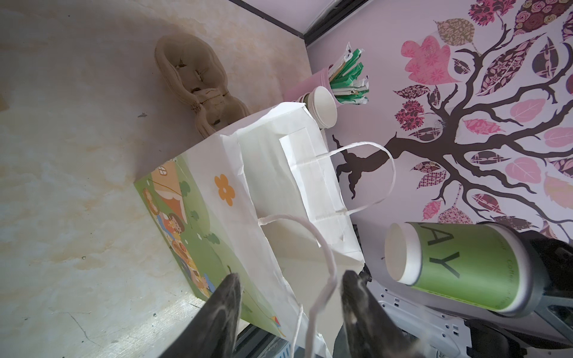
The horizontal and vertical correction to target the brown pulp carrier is 17.1 cm left and 5.4 cm up.
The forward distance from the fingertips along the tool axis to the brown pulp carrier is 35.8 cm.
